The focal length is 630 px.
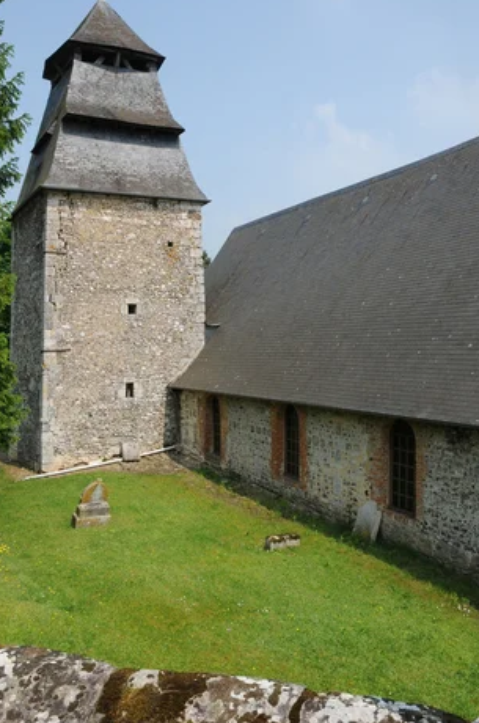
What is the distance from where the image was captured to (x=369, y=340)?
12.3m

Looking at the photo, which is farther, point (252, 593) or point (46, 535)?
point (46, 535)

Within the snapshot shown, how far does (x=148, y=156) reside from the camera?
19128 mm

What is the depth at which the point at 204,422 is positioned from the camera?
1746 centimetres

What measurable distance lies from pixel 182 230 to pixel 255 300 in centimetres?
350

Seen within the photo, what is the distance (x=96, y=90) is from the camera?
61.9 ft

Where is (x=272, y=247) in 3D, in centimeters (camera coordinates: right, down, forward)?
(101, -352, 1938)

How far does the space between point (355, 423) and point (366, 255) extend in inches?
183

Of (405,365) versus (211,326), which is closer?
(405,365)

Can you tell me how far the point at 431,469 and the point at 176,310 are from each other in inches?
423

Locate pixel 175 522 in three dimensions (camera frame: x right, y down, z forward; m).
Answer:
(-1.27, 3.17, 12.31)

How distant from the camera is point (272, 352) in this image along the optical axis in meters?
14.9

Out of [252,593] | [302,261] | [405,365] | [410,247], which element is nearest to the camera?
[252,593]

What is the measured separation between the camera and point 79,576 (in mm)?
9123

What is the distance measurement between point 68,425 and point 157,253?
5.73 m

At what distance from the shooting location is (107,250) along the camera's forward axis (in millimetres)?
18105

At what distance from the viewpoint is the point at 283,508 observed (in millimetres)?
13434

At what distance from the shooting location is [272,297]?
1690 cm

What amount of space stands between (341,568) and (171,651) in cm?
384

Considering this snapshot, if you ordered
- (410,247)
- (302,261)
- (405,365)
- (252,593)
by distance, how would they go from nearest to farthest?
(252,593), (405,365), (410,247), (302,261)

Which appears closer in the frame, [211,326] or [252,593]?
[252,593]

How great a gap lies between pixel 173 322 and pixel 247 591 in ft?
37.2

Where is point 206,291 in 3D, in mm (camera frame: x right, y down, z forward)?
(-1159, -2445, 21862)
